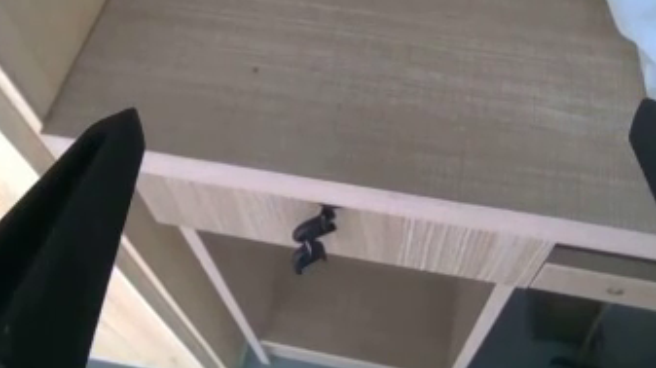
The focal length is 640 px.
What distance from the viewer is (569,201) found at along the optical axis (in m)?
0.350

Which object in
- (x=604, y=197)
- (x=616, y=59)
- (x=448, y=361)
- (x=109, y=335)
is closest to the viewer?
(x=604, y=197)

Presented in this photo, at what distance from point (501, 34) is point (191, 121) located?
0.207 meters

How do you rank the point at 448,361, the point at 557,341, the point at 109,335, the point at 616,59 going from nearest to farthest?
the point at 616,59 < the point at 109,335 < the point at 448,361 < the point at 557,341

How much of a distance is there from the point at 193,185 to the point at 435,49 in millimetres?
184

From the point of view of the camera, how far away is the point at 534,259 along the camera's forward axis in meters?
0.431

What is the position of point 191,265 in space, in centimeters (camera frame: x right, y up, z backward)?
(-14.7, -8.8, -68.6)

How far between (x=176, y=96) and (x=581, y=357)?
838 mm

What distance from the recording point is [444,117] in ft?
1.241

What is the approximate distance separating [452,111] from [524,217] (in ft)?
0.250

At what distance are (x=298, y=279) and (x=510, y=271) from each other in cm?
52.0

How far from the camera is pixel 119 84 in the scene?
0.396 meters

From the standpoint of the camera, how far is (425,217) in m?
0.371

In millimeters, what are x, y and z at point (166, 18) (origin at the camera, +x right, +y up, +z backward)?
(-109, 112, -421)

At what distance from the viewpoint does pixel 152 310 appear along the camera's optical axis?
643 millimetres

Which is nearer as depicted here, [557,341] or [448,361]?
[448,361]

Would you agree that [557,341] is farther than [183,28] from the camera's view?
Yes

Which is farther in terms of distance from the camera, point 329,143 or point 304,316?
point 304,316

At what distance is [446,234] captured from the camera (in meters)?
0.422

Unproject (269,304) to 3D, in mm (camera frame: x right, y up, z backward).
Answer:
(-84, -173, -915)

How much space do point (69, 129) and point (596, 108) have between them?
1.054ft

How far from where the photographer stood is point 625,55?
0.397 metres

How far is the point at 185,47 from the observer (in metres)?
0.408
